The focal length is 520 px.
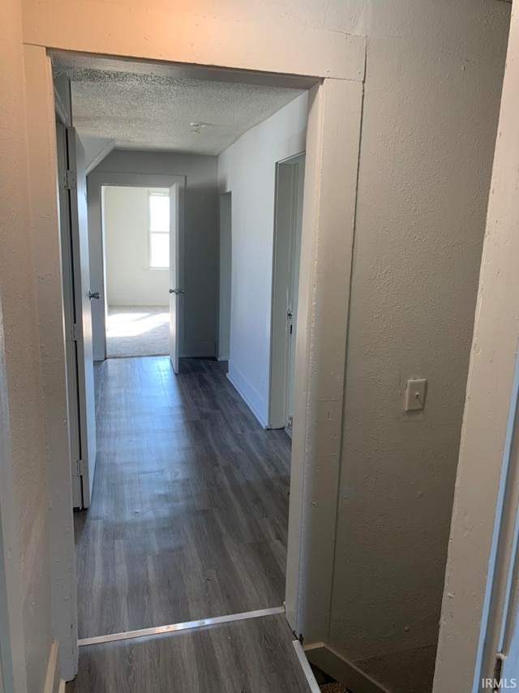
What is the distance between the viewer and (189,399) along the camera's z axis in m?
4.92

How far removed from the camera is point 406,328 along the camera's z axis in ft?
6.19

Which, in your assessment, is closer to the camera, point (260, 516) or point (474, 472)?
point (474, 472)

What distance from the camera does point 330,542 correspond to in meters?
1.97

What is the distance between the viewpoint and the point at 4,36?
1.22m

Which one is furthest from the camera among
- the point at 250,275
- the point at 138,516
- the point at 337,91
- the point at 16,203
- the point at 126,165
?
the point at 126,165

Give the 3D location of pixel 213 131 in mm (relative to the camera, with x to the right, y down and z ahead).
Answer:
(-404, -1896, 4586)

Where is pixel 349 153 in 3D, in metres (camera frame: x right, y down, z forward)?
(0.29, -0.63, 1.70)

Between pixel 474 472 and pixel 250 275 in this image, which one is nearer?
pixel 474 472

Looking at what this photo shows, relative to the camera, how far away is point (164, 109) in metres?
3.71

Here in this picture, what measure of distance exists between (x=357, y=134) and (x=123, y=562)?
2190mm

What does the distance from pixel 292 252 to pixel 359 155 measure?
2.36 m

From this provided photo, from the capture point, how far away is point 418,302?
188 centimetres

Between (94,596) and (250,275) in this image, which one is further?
(250,275)

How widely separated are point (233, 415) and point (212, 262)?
7.90 feet

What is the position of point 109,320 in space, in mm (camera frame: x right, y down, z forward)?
(-2505, -434, 8703)

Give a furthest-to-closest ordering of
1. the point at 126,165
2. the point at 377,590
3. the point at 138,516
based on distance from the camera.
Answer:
the point at 126,165 → the point at 138,516 → the point at 377,590

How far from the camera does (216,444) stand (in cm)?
397

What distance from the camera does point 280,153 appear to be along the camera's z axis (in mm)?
3803

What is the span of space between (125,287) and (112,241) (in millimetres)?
893

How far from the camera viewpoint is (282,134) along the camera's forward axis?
3.74m

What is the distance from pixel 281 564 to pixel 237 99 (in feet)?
9.30

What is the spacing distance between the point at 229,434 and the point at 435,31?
3.12m
